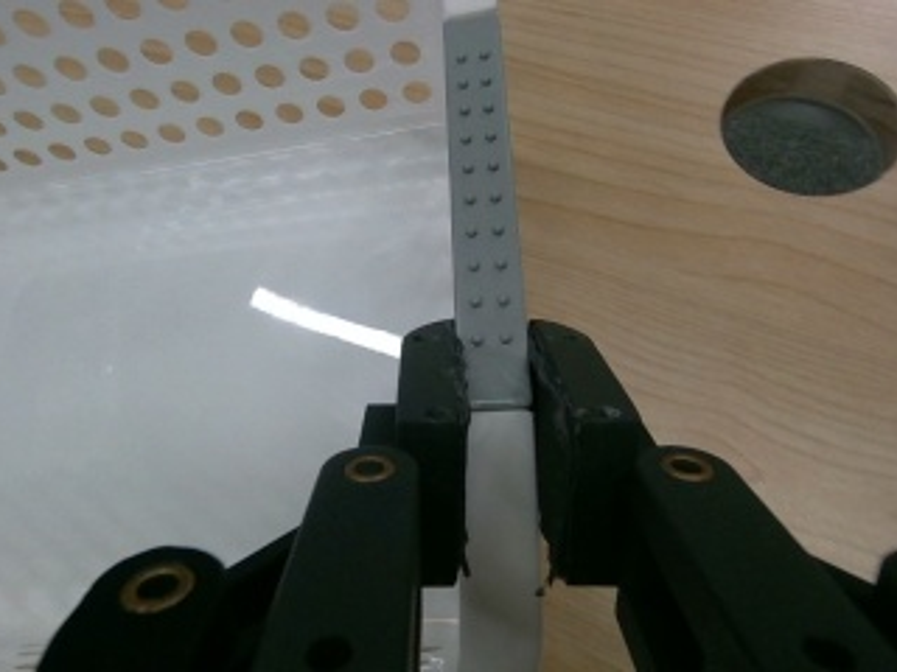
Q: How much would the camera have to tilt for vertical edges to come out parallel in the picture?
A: 67 deg.
